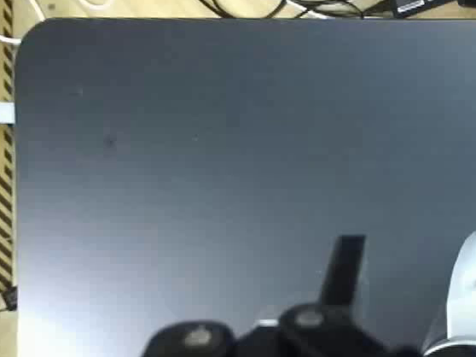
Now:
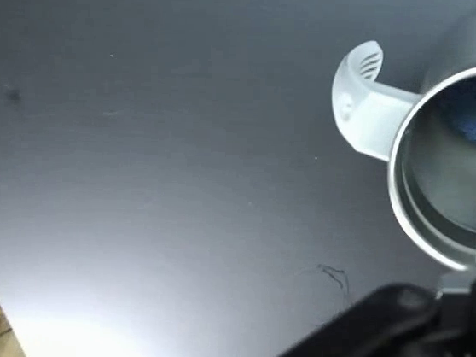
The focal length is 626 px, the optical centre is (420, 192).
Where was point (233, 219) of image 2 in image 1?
[234, 295]
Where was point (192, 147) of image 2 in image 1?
[226, 228]
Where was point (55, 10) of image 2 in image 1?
[168, 93]
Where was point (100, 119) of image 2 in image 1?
[165, 181]
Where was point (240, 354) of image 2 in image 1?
out of view
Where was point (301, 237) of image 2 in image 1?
hidden
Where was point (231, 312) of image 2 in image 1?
out of view
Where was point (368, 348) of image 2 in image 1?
on the gripper
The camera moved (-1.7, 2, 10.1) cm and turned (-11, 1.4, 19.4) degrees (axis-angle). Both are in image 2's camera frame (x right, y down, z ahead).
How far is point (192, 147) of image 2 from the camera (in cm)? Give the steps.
In image 1: (226, 228)
Lens distortion: small
Without the rotation = (226, 228) rotated by (11, -1.4, -19.4) degrees = (213, 175)
Shift in y = 175 - 147 = 28 px
Pixels from centre = 175 - 192 = -17 px
Depth = (focal length * move down - pixels from centre * move ahead) / shift = (626 * 2 - (-17) * 10.1) / 28 = (1252 - (-171.7)) / 28 = 1423.7 / 28 = 50.8 cm
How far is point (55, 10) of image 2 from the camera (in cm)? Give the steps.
In image 1: (168, 93)
Lens distortion: small
Without the rotation = (168, 93) rotated by (11, -1.4, -19.4) degrees = (100, 64)
Shift in y = 64 - 10 = 54 px
Pixels from centre = 64 - 192 = -128 px
Depth = (focal length * move down - pixels from centre * move ahead) / shift = (626 * 2 - (-128) * 10.1) / 54 = (1252 - (-1292.8)) / 54 = 2544.8 / 54 = 47.1 cm
